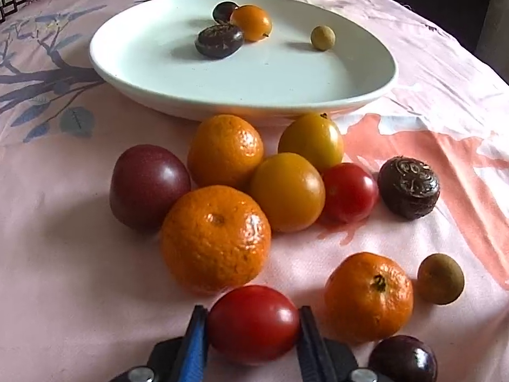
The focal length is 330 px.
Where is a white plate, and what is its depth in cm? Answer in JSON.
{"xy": [154, 65], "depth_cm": 24.2}
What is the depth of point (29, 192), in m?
0.166
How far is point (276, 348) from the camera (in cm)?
10.7
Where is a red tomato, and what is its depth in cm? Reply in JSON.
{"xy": [254, 324], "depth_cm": 10.6}
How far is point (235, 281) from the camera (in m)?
0.126
